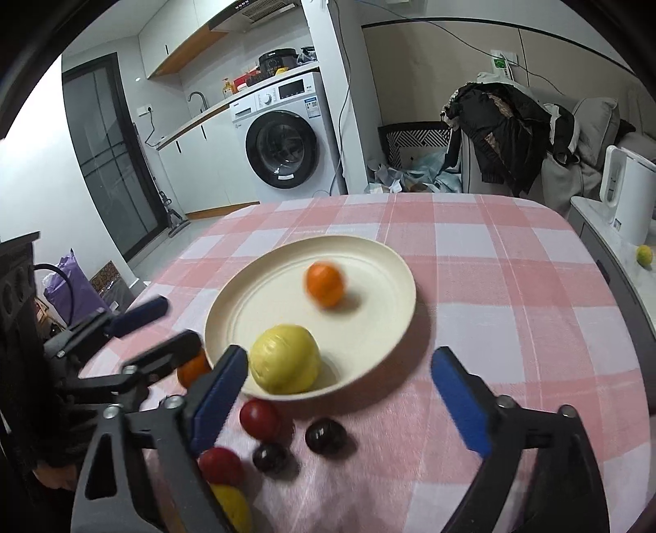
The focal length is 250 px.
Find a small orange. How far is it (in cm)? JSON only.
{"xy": [325, 284], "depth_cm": 21.9}
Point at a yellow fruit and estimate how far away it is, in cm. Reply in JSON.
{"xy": [285, 359], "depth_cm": 15.3}
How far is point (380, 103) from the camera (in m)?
1.391
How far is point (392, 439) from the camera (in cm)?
13.5
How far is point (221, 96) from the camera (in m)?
1.692
